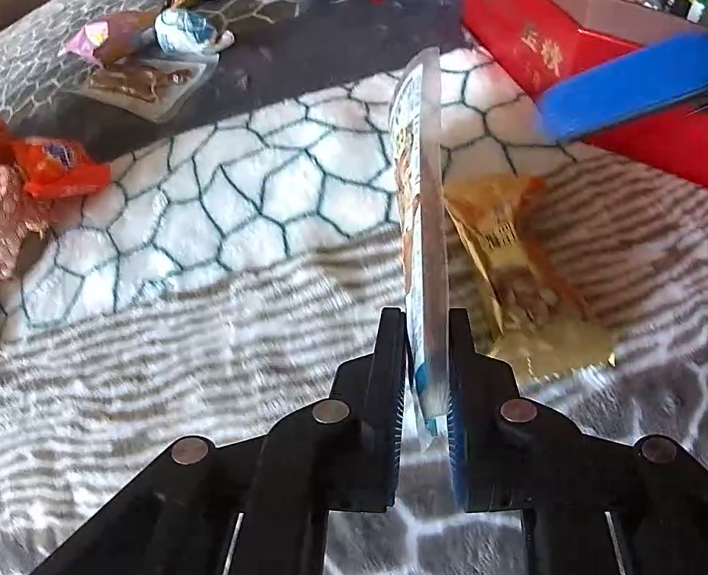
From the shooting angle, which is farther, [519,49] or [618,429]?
[519,49]

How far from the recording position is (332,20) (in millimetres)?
245

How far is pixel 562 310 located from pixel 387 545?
8.4 cm

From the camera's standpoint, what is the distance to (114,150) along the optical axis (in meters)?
0.216

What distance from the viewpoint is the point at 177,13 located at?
230mm

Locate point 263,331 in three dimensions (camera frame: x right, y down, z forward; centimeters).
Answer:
(-3.1, 1.5, 15.2)

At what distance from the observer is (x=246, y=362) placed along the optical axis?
0.486 ft

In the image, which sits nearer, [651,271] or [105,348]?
[651,271]

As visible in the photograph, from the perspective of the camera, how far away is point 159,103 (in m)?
0.230

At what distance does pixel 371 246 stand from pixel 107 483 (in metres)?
0.130

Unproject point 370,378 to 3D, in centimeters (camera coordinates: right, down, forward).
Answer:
(0.3, 1.9, 9.3)

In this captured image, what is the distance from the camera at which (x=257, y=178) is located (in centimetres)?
18.7

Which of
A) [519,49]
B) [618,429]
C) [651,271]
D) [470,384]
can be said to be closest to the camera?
[470,384]

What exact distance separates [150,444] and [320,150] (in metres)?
0.135

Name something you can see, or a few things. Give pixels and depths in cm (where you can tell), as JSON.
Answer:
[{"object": "blanket", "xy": [204, 192], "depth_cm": 18.8}, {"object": "red box", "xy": [573, 44], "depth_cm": 13.7}, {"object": "flat snack packet", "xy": [423, 207]}]

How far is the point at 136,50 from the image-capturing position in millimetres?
254

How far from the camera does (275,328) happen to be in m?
0.152

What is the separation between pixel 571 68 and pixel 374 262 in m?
0.106
